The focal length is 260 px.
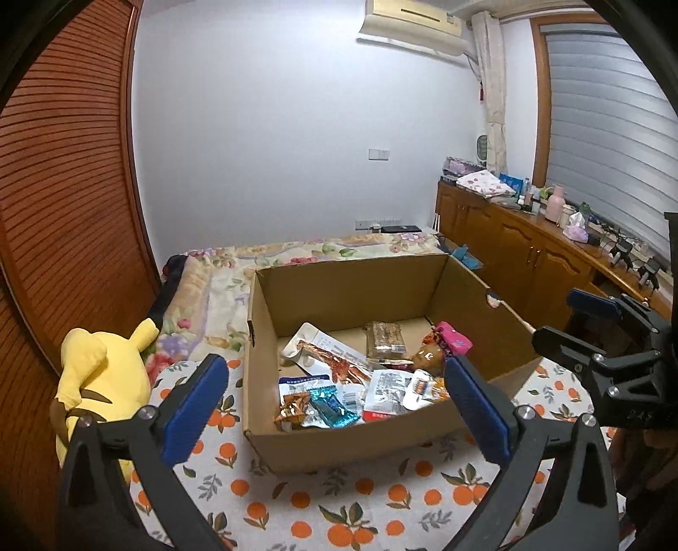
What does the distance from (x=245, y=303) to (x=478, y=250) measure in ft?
5.382

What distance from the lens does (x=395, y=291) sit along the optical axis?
1.337 ft

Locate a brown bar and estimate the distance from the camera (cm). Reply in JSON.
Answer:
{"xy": [383, 336], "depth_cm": 36.5}

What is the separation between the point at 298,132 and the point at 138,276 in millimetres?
1459

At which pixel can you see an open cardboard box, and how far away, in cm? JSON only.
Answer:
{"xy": [296, 444], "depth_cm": 16.5}

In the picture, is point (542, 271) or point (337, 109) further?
point (337, 109)

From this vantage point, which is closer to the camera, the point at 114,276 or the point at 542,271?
the point at 114,276

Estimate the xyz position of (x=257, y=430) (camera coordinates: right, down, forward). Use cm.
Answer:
(-6.2, 11.5, 17.0)

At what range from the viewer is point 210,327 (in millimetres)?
771

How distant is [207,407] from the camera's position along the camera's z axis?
0.084 metres

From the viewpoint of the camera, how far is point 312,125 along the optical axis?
65.73 inches

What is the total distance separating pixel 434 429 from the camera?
214 mm

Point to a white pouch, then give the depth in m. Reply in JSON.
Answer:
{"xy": [388, 388], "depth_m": 0.288}

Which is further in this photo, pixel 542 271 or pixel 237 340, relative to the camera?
pixel 542 271

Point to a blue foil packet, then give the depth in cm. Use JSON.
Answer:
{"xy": [333, 407], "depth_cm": 27.1}

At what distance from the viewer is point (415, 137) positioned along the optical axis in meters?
1.848

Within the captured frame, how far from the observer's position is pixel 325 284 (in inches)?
14.72

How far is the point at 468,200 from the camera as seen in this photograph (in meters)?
1.737

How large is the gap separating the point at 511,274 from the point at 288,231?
1704 millimetres

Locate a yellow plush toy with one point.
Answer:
[99, 373]

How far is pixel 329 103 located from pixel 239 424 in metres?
1.998

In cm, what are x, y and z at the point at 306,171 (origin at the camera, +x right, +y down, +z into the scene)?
(-23.5, -83.6, 185.1)

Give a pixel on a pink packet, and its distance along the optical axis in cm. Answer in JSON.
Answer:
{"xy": [456, 339], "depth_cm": 33.6}
